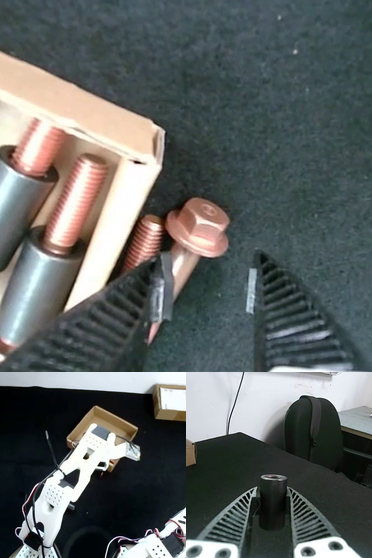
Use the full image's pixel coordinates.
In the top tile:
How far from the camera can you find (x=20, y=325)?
0.478 feet

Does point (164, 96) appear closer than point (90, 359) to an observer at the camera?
No

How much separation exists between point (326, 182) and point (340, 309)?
0.071 meters

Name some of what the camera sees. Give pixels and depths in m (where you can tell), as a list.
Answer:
- copper bolt [198,231]: 0.150 m
- cardboard box [36,96]

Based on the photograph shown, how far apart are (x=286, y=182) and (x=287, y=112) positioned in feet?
0.096

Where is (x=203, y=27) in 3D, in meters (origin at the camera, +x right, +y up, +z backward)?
(0.006, 0.053, -0.143)

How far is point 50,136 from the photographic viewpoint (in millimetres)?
131

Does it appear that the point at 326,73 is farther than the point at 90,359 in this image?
Yes

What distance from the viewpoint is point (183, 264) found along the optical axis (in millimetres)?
158

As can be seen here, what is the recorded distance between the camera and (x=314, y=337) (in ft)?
0.279

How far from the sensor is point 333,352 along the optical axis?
0.268 feet

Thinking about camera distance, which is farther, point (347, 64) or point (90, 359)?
point (347, 64)

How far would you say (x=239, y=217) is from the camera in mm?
177

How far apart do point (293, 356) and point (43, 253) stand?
8.9 centimetres

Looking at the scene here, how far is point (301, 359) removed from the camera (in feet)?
0.262

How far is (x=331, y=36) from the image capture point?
0.148 meters

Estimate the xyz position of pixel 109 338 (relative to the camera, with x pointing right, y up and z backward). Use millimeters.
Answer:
(-17, -33, -92)
